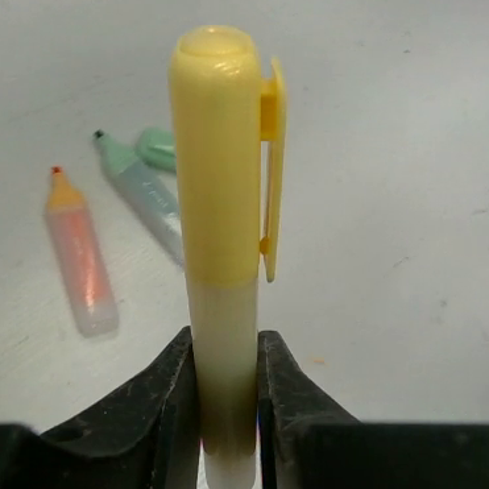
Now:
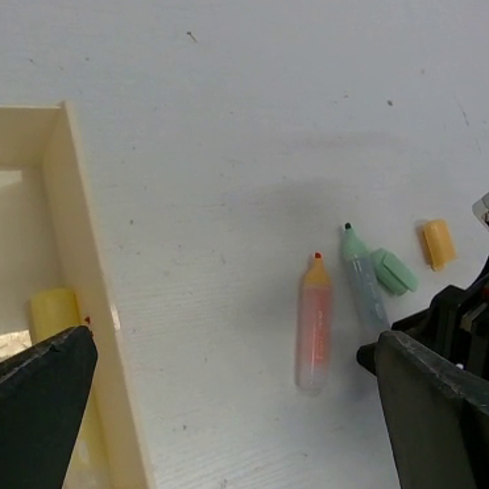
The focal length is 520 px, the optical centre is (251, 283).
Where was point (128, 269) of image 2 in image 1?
out of view
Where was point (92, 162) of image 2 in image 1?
out of view
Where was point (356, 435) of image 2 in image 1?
hidden
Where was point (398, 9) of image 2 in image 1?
out of view
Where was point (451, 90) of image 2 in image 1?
out of view
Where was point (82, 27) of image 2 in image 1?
out of view
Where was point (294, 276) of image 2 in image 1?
[36, 206]
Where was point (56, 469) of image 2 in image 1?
on the gripper
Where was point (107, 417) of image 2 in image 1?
out of view
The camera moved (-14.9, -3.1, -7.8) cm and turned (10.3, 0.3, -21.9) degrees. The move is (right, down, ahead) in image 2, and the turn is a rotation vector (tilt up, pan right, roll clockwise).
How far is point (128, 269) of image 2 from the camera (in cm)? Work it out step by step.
In image 1: out of view, so can't triangulate
Estimated depth: about 33.5 cm
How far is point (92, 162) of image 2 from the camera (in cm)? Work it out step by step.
In image 1: out of view, so can't triangulate
Estimated depth: about 33.8 cm
